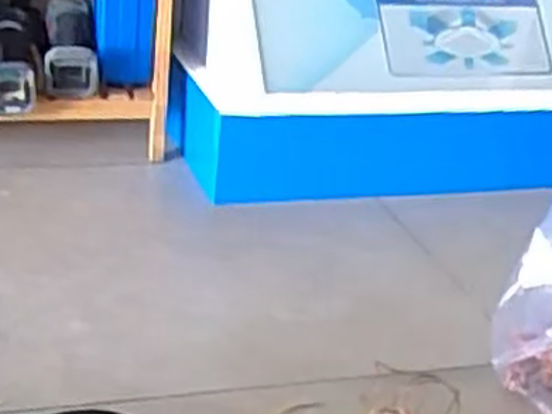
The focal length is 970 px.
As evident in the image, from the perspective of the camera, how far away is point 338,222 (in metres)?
1.395

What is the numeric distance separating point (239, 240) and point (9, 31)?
0.524 metres

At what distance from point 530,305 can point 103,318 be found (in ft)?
1.591

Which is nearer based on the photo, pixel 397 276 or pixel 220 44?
pixel 397 276

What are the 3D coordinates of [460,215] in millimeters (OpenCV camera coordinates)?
(297, 13, 1571)

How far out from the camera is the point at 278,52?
1576 mm

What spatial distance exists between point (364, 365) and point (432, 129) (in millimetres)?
519

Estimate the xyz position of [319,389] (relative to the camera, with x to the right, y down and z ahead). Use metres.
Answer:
(0.047, 0.198, 1.064)

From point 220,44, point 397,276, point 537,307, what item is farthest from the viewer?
point 220,44

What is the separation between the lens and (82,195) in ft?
4.602

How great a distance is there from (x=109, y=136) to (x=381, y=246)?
533 mm

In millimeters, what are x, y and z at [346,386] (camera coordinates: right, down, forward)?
(76, 193, 1059)

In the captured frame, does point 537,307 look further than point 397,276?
No

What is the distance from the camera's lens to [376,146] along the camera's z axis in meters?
1.445

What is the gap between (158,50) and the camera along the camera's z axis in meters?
1.467

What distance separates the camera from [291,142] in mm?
1440

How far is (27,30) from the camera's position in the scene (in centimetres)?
154.6

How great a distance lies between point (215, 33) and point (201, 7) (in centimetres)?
6.4

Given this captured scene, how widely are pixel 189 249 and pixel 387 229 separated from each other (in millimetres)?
288

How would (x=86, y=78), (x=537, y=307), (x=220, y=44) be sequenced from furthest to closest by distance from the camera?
(x=220, y=44) → (x=86, y=78) → (x=537, y=307)

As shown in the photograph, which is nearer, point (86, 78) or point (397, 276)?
point (397, 276)

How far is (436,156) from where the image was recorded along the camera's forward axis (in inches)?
59.16

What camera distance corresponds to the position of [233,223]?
1.385 m
